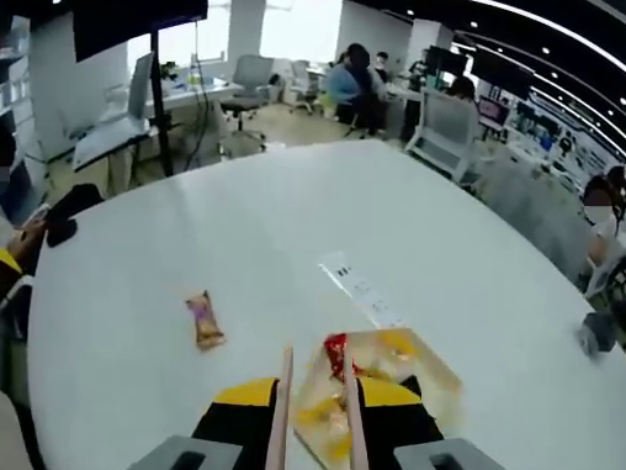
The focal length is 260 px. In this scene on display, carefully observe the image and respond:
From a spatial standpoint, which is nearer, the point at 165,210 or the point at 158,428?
the point at 158,428

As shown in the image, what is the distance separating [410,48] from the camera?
15.157 ft

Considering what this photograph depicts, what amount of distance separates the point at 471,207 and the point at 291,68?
423.9 centimetres

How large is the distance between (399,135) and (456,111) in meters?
0.731

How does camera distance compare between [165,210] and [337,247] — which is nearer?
[337,247]

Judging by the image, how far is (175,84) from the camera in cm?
179.5

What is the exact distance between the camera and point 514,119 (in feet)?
13.065

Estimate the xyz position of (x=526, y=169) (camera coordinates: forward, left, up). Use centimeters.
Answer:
(165.2, -183.8, 62.2)

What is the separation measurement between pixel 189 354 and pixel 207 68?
15.425 feet

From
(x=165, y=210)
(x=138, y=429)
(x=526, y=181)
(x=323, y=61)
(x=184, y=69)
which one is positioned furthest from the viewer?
(x=323, y=61)

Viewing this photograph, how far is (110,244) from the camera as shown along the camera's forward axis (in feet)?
1.349

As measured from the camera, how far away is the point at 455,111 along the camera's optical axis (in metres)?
1.330

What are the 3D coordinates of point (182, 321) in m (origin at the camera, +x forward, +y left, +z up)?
(0.320, 0.184, -0.118)

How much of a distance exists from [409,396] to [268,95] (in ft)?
9.057

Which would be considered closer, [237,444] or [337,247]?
[237,444]

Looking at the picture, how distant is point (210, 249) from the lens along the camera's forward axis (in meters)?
0.432

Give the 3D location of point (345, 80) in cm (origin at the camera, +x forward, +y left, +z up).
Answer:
(204.8, -28.4, 139.7)

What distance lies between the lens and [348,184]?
661 millimetres

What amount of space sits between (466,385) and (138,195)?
0.777 m

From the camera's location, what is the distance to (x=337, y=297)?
15.13 inches

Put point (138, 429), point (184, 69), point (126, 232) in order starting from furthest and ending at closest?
point (184, 69) > point (126, 232) > point (138, 429)

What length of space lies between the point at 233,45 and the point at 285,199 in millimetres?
4534

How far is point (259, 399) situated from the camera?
76 mm
